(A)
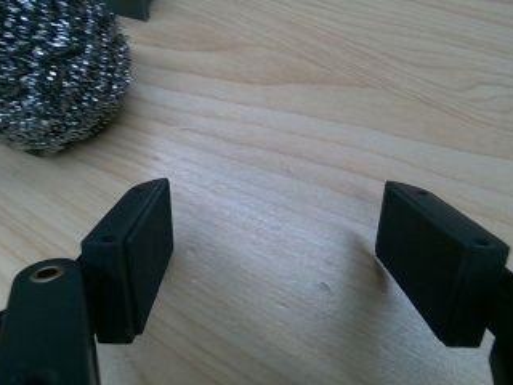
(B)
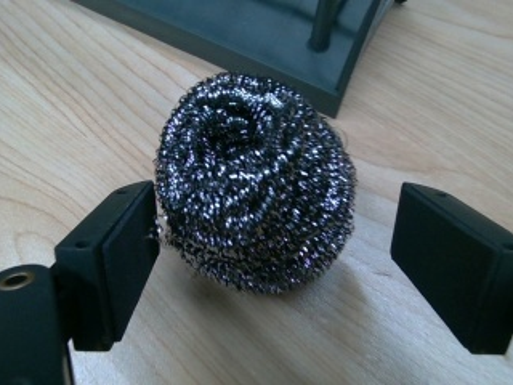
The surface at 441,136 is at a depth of 15 centimeters.
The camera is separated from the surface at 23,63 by 17 centimeters.
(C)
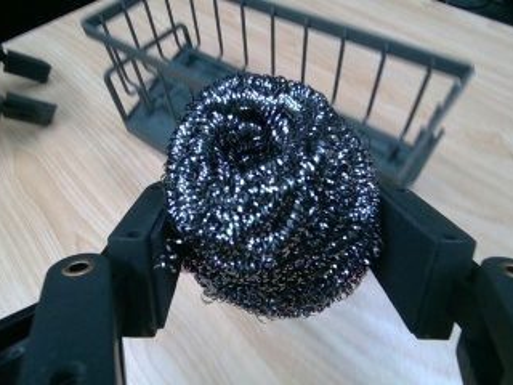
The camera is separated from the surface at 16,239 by 26 centimeters.
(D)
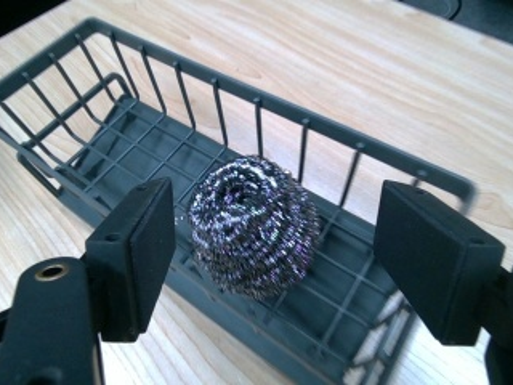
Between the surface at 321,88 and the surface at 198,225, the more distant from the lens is the surface at 321,88.
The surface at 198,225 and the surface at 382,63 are 26 centimeters apart.
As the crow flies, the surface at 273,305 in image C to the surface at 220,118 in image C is 5 centimeters.
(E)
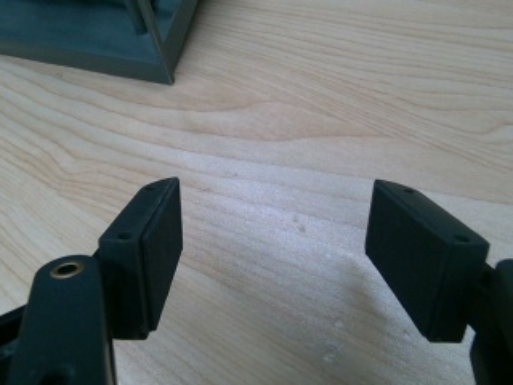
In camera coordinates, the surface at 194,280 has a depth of 13 centimeters.
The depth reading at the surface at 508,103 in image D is 29 centimeters.
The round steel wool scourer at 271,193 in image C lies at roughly 7 centimeters from the camera.
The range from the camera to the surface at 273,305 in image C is 8 centimeters.
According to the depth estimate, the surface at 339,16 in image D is 36 centimeters from the camera.
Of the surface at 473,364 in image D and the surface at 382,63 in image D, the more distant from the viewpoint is the surface at 382,63 in image D.
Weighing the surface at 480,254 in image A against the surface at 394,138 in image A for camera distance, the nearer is the surface at 480,254 in image A.
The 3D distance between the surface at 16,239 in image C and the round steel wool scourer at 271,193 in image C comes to 26 centimeters.
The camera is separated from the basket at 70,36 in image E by 19 centimeters.
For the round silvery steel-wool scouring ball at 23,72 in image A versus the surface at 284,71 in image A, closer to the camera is the round silvery steel-wool scouring ball at 23,72 in image A.
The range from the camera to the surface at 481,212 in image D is 24 centimeters.
